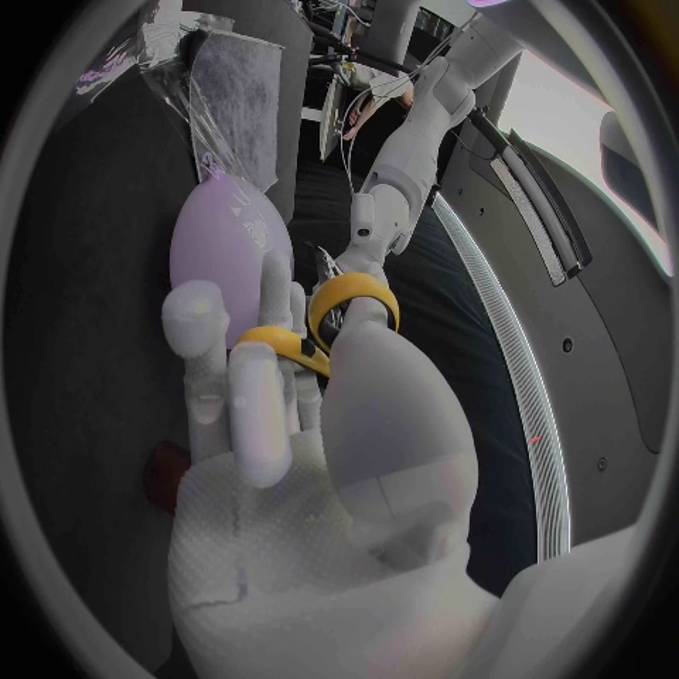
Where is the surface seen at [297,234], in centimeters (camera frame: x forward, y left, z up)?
(129.9, 27.1, 61.4)

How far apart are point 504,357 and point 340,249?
1484 mm

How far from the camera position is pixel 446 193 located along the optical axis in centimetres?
225.4

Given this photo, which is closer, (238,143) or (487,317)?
(238,143)

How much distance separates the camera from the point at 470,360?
3.624 ft

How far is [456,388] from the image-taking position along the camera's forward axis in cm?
96.5

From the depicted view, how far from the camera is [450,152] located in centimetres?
206.6

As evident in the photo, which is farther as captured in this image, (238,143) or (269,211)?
(238,143)

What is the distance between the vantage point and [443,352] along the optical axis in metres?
1.074

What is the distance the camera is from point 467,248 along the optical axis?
5.766ft

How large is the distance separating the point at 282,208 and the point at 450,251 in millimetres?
2014

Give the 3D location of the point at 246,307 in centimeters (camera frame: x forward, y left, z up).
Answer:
(18.3, 9.1, 2.6)

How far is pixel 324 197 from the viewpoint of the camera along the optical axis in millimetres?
1728

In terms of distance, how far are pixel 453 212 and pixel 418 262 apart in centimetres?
132.4

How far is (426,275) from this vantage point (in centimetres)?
145.2

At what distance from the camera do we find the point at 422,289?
1.329 metres

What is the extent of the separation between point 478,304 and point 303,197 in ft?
6.101

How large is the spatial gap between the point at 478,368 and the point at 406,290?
679 mm

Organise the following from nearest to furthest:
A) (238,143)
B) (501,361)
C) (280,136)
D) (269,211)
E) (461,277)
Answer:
(269,211)
(238,143)
(280,136)
(501,361)
(461,277)

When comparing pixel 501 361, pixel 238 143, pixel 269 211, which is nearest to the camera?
pixel 269 211

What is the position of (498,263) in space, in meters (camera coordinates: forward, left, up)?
(1.338, -1.536, 0.563)

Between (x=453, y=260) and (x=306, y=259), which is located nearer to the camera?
(x=306, y=259)

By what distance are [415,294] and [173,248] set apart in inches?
53.57
